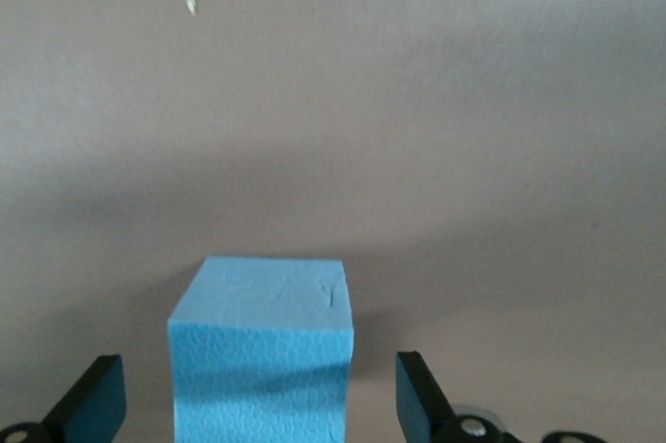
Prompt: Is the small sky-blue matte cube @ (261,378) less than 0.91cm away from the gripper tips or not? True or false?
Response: False

